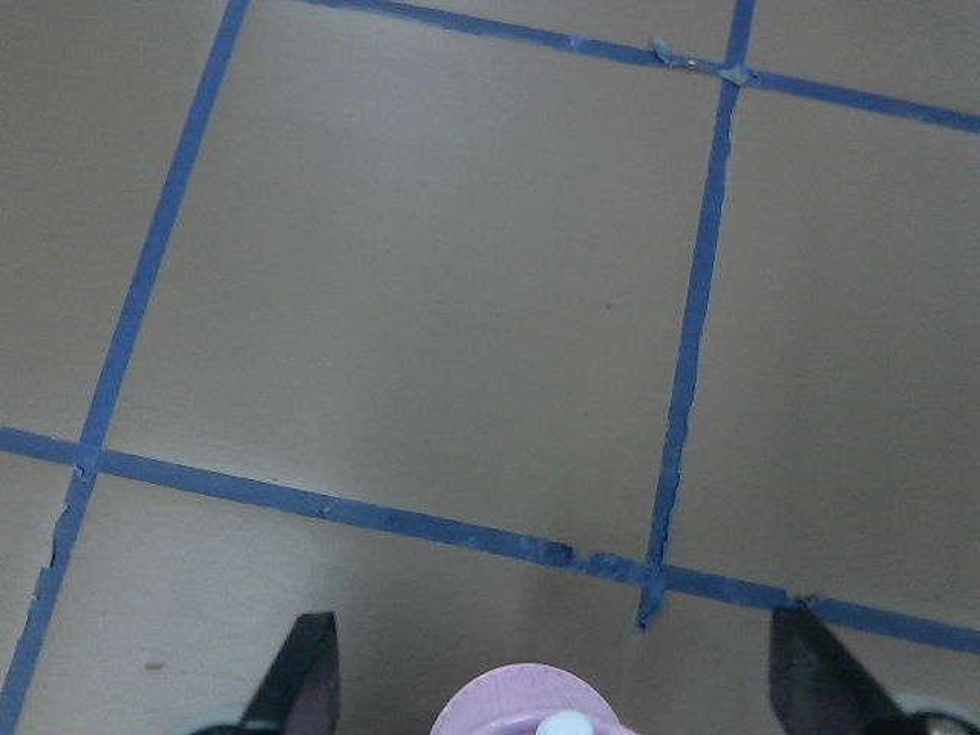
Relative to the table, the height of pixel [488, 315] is 0.0 centimetres.
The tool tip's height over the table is 13.4 centimetres.
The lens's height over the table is 30.3 centimetres.
